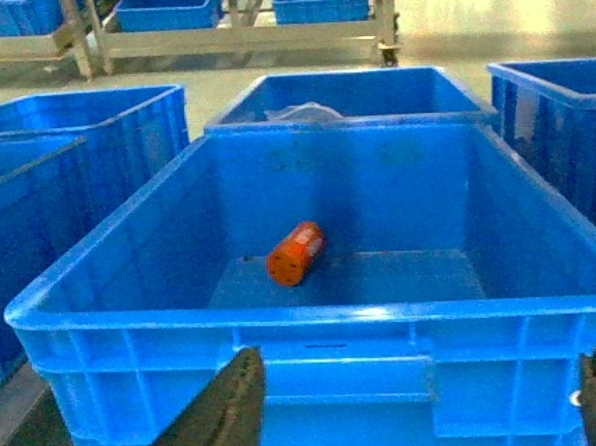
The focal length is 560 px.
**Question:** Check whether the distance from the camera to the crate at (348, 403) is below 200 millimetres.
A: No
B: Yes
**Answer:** A

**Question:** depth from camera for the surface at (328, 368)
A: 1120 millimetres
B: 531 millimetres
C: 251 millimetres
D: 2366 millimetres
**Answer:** C

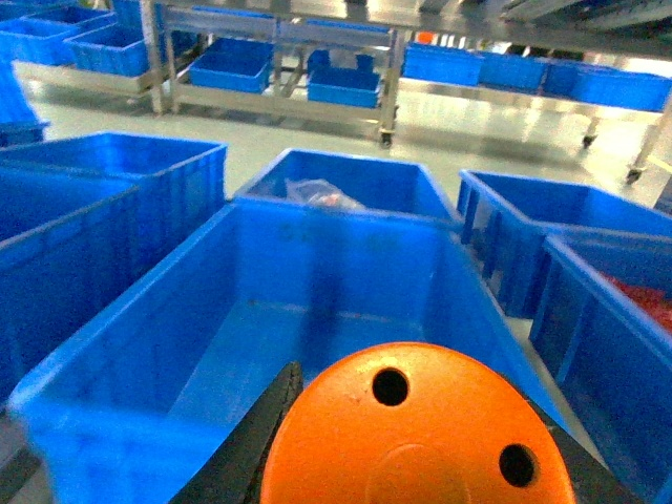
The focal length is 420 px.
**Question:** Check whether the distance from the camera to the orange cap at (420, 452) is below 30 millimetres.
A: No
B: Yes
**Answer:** A

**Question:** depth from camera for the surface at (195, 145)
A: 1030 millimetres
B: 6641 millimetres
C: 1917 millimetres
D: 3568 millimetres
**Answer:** A

